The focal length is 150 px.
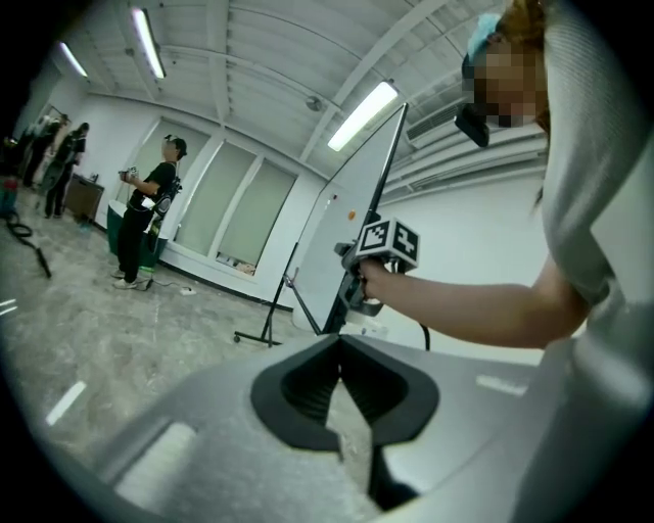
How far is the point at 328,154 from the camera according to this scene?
2.302 m

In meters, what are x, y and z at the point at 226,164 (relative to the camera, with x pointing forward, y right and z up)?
(2.156, -1.861, 1.672)

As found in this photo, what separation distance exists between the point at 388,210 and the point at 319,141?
1605 mm

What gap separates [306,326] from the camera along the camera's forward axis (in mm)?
2148

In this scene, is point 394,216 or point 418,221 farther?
point 394,216

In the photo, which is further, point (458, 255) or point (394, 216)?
point (394, 216)

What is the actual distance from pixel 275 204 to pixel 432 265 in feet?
8.547

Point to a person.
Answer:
[142, 225]

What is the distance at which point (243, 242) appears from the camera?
2.407 m

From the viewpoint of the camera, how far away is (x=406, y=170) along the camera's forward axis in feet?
5.399

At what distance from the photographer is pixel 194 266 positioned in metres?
2.002

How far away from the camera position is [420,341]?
4.192 ft

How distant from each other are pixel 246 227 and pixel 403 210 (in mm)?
2564

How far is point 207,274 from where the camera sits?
82.89 inches

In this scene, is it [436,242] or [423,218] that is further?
[423,218]

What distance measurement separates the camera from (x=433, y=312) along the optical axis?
176 mm

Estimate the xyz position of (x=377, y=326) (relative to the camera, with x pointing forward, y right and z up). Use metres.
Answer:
(1.297, 0.411, -0.604)

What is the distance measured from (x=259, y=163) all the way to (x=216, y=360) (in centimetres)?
292.3
